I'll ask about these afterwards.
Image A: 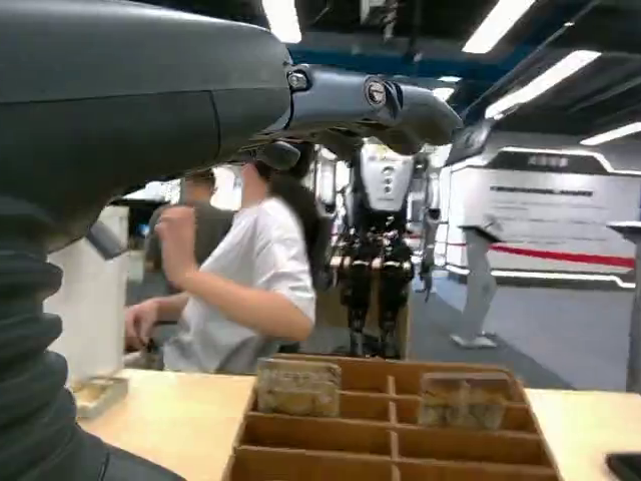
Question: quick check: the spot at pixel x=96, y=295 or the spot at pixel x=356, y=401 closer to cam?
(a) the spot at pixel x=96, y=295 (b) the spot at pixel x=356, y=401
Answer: (b)

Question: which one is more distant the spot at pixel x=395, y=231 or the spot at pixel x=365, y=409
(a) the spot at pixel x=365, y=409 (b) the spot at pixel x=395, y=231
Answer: (b)

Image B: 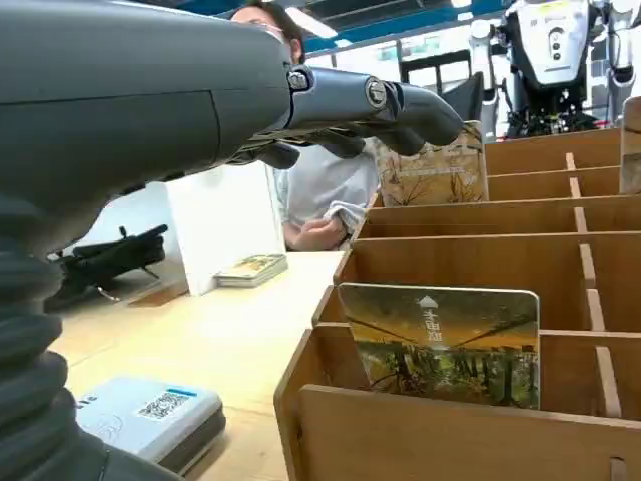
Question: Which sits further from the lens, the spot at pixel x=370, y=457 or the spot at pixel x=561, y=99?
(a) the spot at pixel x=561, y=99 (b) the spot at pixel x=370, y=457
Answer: (a)

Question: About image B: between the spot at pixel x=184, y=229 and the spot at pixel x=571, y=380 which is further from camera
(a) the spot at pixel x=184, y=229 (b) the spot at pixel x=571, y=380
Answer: (a)

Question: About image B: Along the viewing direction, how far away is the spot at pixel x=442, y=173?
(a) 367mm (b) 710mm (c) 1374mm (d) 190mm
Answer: (d)

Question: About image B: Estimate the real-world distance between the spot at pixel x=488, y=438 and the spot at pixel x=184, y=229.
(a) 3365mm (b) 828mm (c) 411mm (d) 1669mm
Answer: (c)

